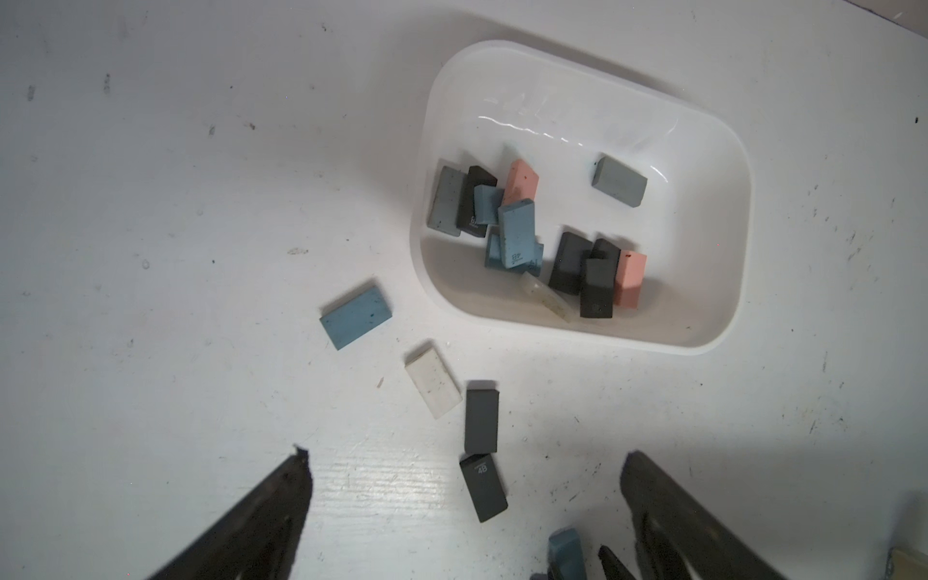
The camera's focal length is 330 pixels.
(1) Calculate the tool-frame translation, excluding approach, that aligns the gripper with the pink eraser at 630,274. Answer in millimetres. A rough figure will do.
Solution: right: 139 mm / down: 28 mm
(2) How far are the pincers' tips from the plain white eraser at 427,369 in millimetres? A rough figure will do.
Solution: 147 mm
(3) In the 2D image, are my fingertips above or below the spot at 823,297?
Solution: below
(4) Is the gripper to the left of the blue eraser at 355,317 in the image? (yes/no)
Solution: no
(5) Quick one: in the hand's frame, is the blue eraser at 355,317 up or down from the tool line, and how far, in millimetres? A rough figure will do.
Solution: down: 36 mm
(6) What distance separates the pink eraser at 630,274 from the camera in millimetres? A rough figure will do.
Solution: 269 mm
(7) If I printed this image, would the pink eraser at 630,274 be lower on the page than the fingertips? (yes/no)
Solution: no
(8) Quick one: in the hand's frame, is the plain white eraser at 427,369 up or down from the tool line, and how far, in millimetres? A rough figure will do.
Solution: down: 73 mm
